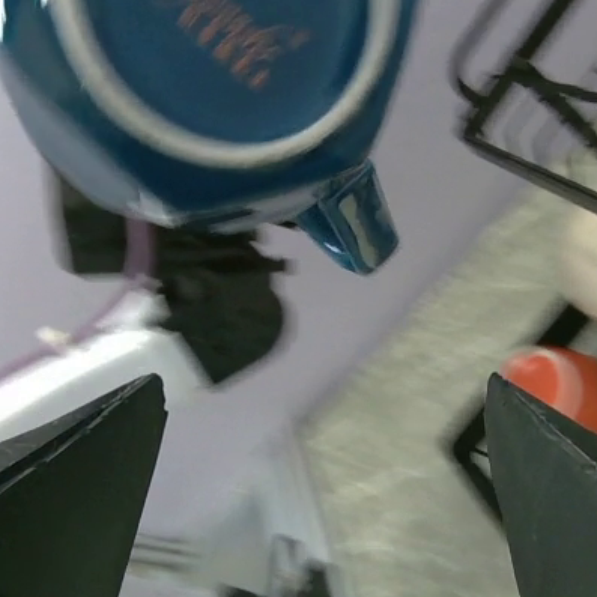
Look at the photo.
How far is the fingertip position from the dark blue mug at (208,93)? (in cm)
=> Distance is 8.0cm.
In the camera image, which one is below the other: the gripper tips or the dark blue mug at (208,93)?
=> In the camera image, the gripper tips are below the dark blue mug at (208,93).
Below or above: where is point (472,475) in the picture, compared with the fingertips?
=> In the picture, point (472,475) is below the fingertips.
